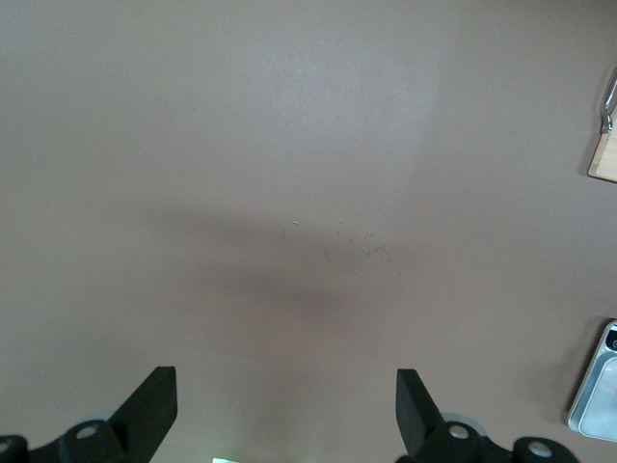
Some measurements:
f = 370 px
Measured from the camera, point (420, 354) is 0.599 metres away.
Point (93, 445) appears at a camera distance of 0.099 metres.
In this image, the depth of point (541, 358) is roughly 0.606 metres.
